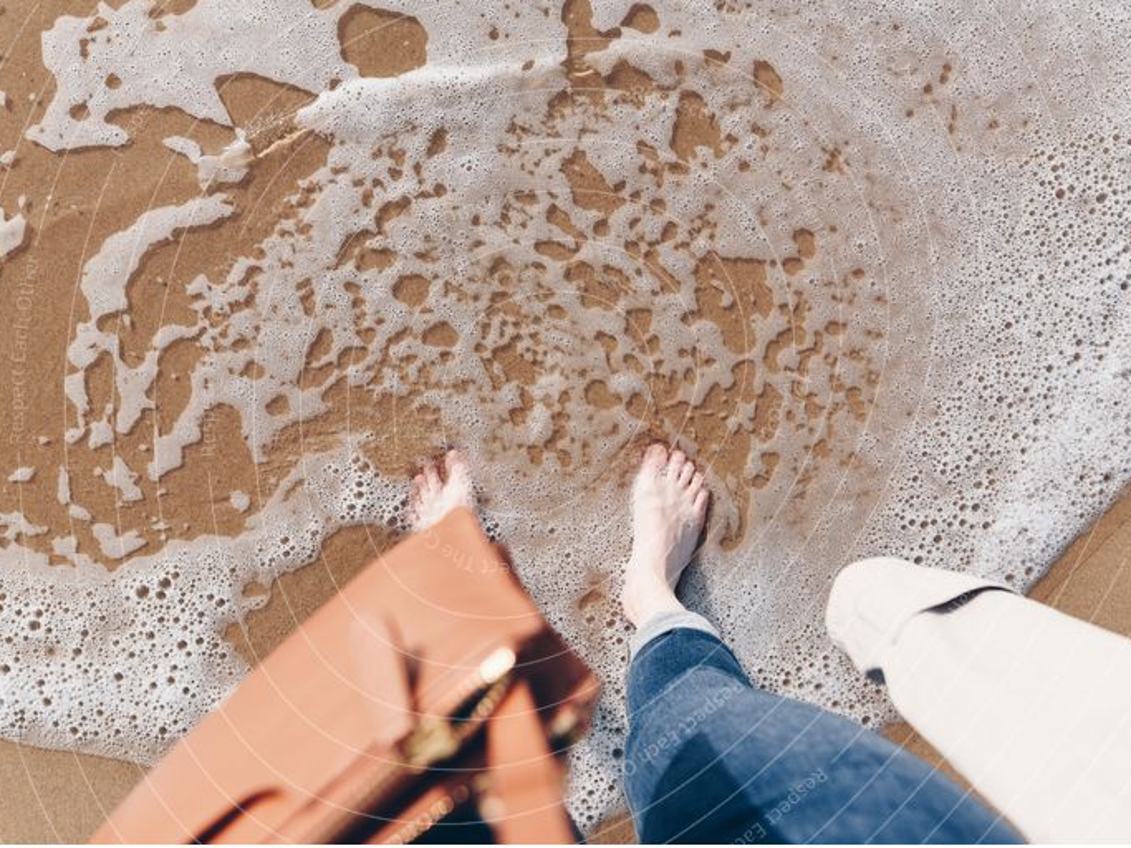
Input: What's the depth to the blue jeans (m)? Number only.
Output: 0.710
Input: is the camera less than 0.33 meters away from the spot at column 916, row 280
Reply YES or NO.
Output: NO
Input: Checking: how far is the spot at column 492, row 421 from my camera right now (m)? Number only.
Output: 0.816
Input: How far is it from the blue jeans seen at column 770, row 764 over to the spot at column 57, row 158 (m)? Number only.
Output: 0.789
